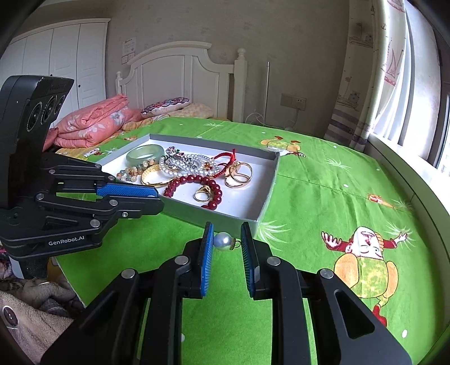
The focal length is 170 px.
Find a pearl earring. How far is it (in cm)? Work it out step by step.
Position in the image: (223, 241)
Endpoints: (226, 232), (226, 250)
Apparent size = 250 - 232 = 18 px
True size ≈ 1.3 cm
Distance = focal length × true size / apparent size = 170 × 1.3 / 18 = 12.3 cm
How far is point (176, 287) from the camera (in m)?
0.061
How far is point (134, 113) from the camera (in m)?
1.203
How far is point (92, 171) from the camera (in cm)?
13.2
